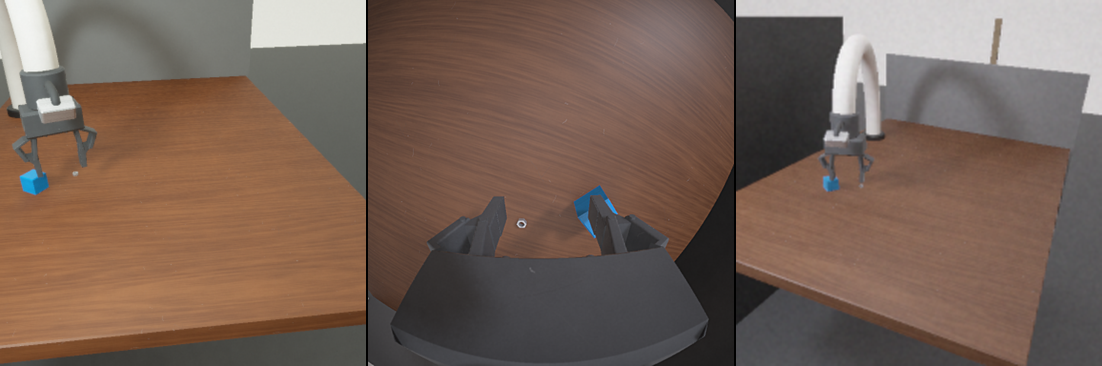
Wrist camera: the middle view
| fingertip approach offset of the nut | 3.6cm |
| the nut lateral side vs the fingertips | left |
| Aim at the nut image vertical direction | down |
